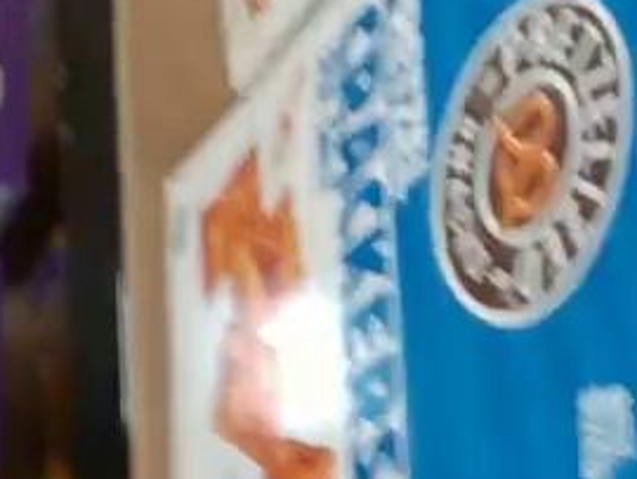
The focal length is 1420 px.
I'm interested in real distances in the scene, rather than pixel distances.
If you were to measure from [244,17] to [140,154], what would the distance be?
0.051m

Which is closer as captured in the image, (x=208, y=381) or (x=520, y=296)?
(x=520, y=296)

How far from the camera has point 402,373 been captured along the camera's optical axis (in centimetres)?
26.2

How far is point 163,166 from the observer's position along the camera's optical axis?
417 mm

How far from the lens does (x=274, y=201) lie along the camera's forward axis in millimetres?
331

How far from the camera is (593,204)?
8.51 inches

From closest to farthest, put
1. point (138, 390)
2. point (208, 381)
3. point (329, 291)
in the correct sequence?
1. point (329, 291)
2. point (208, 381)
3. point (138, 390)

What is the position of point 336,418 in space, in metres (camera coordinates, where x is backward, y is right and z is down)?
(-0.286, 0.003, 0.036)

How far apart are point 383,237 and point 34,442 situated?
2.667ft

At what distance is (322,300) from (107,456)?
0.136 meters

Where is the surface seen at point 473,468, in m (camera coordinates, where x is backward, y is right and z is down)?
(-0.235, 0.026, 0.038)

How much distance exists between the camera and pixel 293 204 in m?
0.322

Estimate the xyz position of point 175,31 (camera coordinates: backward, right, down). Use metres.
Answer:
(-0.437, -0.042, -0.061)

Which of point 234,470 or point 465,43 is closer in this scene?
point 465,43

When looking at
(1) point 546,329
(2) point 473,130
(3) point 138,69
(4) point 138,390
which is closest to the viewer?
(1) point 546,329

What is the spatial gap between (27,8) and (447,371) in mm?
760

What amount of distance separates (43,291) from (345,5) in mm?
792

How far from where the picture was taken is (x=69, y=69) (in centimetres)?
47.8

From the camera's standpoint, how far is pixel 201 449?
1.173 ft

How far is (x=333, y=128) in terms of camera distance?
1.010 feet

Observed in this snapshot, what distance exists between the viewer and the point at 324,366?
29.3cm

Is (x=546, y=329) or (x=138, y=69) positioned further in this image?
(x=138, y=69)

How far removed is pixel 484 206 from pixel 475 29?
3.5 centimetres
